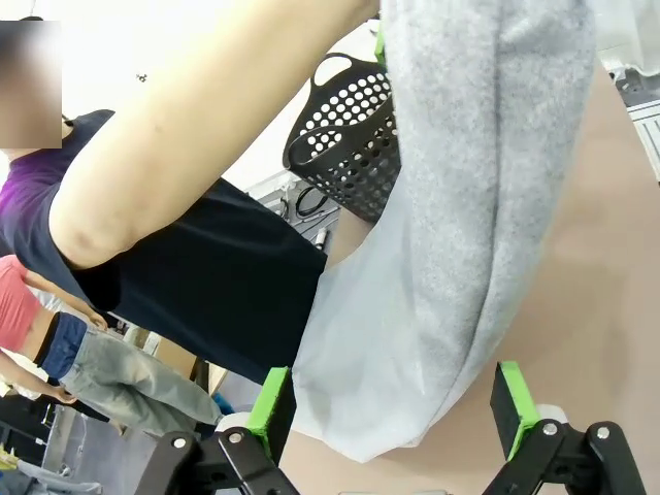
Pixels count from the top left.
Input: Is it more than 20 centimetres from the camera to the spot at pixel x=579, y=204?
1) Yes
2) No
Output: 1) Yes
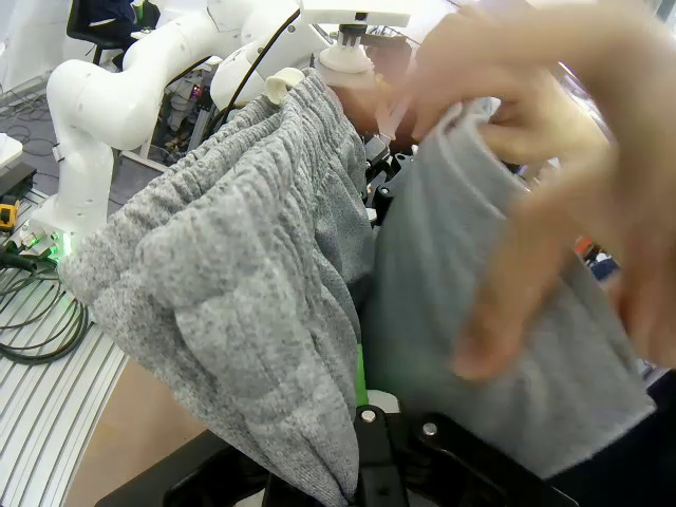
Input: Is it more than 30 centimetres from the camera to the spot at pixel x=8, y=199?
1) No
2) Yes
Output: 2) Yes
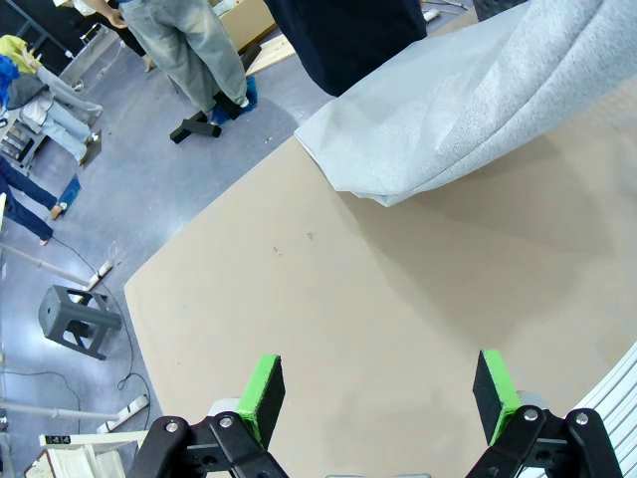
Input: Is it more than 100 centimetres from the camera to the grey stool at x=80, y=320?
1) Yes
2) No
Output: 1) Yes
